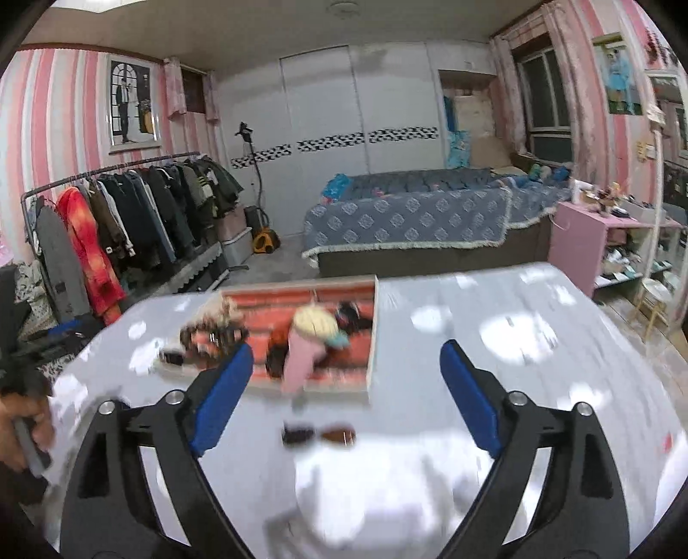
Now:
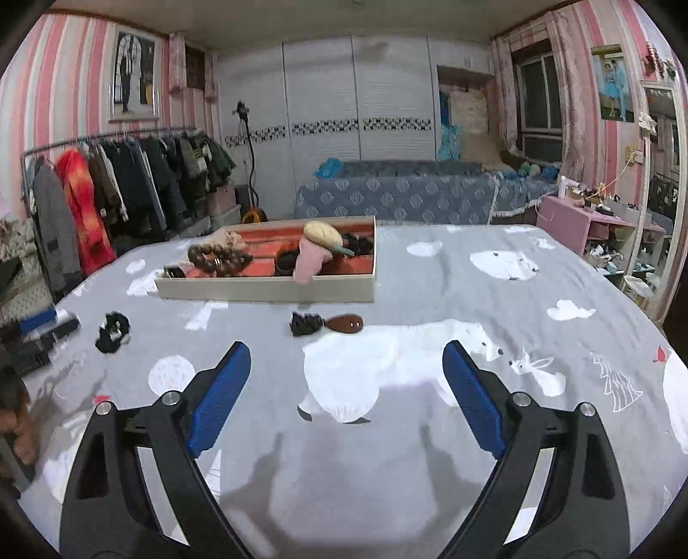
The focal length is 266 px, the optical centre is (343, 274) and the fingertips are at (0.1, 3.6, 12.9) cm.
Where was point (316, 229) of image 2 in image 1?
[306, 323]
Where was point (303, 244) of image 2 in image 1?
[293, 341]
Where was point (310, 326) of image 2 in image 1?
[302, 440]
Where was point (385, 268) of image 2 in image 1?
[386, 352]
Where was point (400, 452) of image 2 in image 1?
out of view
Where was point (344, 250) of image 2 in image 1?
[339, 340]
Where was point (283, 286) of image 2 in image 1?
[274, 392]
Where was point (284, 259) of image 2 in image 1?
[274, 355]
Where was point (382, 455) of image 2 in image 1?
out of view
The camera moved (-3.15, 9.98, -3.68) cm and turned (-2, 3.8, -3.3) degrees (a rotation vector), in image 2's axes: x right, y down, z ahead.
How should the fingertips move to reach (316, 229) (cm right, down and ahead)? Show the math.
Match in image 1: (306, 323)
Lens distortion: small
Without the rotation = (306, 323) rotated by (2, -3.8, 3.3) degrees = (286, 311)
Disparity in y = 311 - 229 = 82 px
Pixels from centre = 311 - 274 = 37 px
Depth = (focal length * move down - pixels from centre * move ahead) / disparity = (266 * 9.98 - 37 * (-3.68)) / 82 = (2654.68 - (-136.16)) / 82 = 2790.84 / 82 = 34.0 cm
Right of the camera = (x - centre x) * depth / focal length = (316 - 343) * 34.0 / 266 = -3.5 cm
Down from the camera = (y - centre y) * depth / focal length = (229 - 274) * 34.0 / 266 = -5.8 cm
From the fingertips = (right, down, depth) - fingertips = (-3.5, -5.8, 34.0) - (0.1, 3.6, 12.9) = (-3.6, -9.4, 21.1) cm
Is that point where the fingertips would close? no
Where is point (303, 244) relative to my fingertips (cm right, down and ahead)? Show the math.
Match in image 1: (293, 341)
Lens distortion: small
Without the rotation = (293, 341) rotated by (2, -3.8, 3.3) degrees = (271, 329)
Disparity in y = 329 - 244 = 85 px
Pixels from centre = 329 - 274 = 55 px
Depth = (focal length * move down - pixels from centre * move ahead) / disparity = (266 * 9.98 - 55 * (-3.68)) / 85 = (2654.68 - (-202.4)) / 85 = 2857.08 / 85 = 33.6 cm
Right of the camera = (x - centre x) * depth / focal length = (303 - 343) * 33.6 / 266 = -5.1 cm
Down from the camera = (y - centre y) * depth / focal length = (244 - 274) * 33.6 / 266 = -3.8 cm
From the fingertips = (right, down, depth) - fingertips = (-5.1, -3.8, 33.6) - (0.1, 3.6, 12.9) = (-5.2, -7.4, 20.7) cm
Is that point where the fingertips would close? no
